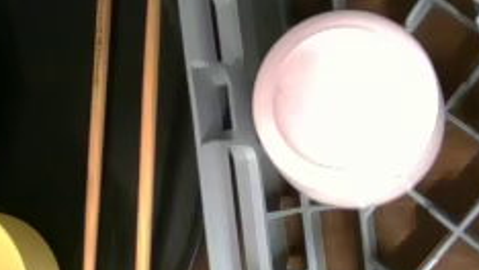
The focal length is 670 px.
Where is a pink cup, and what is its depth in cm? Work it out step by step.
Pixel: (346, 109)
Edge pixels: (317, 15), (380, 203)
Span in pixels = √((380 - 317)² + (203 - 15)²) = 198 px
Real span ≈ 6.6 cm
Depth = focal length · real span / span in pixels = 670 · 6.6 / 198 = 22.3 cm
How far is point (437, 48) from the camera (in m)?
0.31
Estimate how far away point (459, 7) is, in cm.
30.9
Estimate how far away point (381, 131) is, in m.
0.21
